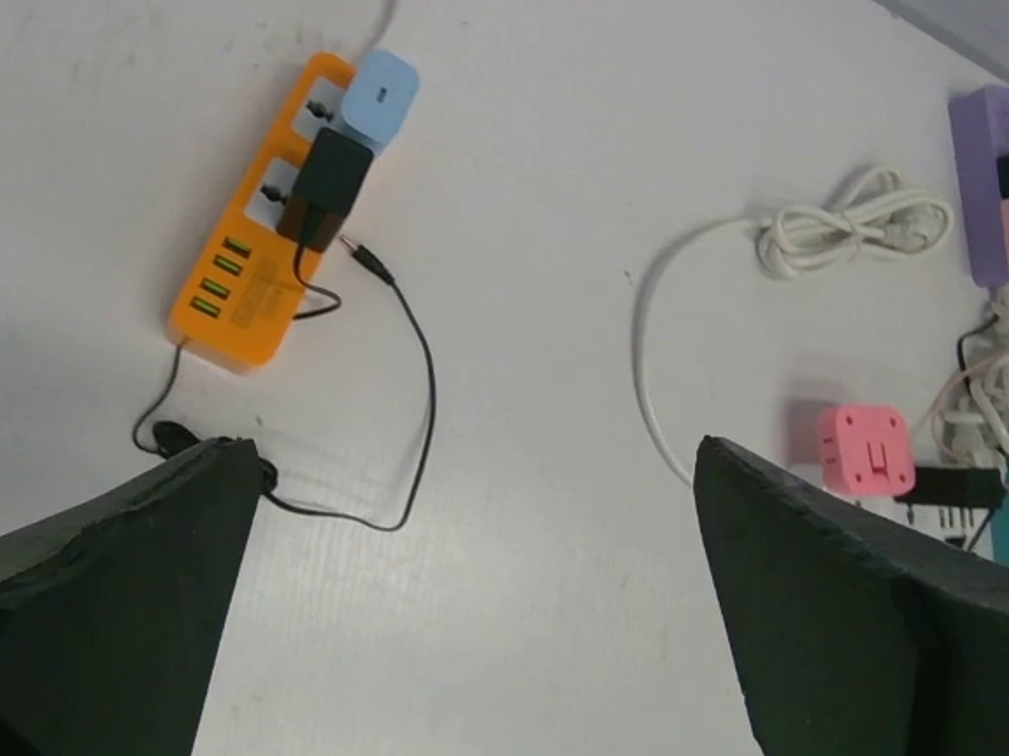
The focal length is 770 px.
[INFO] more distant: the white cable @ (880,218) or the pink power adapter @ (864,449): The white cable.
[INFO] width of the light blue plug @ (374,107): 0.027 m.
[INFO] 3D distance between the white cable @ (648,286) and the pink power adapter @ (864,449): 0.168 m.
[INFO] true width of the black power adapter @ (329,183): 0.025 m.
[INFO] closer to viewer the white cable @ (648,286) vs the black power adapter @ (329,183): The black power adapter.
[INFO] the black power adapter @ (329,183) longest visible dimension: 0.049 m.
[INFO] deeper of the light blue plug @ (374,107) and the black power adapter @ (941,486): The black power adapter.
